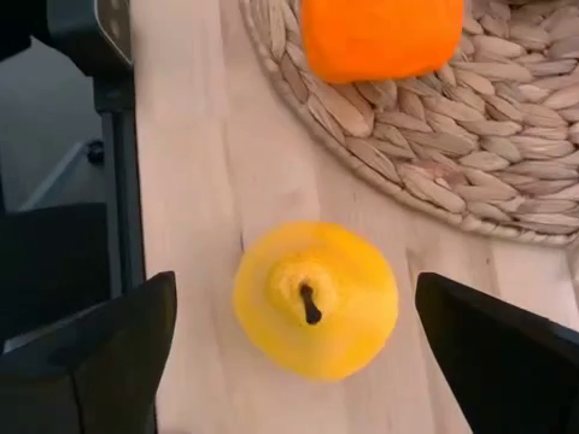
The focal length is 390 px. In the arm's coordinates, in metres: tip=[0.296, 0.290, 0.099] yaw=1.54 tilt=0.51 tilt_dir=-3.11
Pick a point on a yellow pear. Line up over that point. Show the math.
Yellow pear: at (315, 288)
Where the gripper would land: (300, 283)
Error right in the image ≈ 0.005 m
Error up in the image ≈ -0.001 m
Image right, in the arm's axes = (cos(yaw), sin(yaw)) = (cos(1.54), sin(1.54)) = (0.031, 1.000)
Image up, in the arm's axes = (-sin(yaw), cos(yaw)) = (-1.000, 0.031)
Move = error right × image right + error up × image up = 0.005 × (0.031, 1.000) + (-0.001) × (-1.000, 0.031) = (0.001, 0.005) m
Target = tip + move = (0.296, 0.290) + (0.001, 0.005) = (0.297, 0.295) m
Length of the move = √(0.001² + 0.005²) = 0.005 m
Lined up to begin with (within 0.02 m)? 0.005 < 0.02, so yes
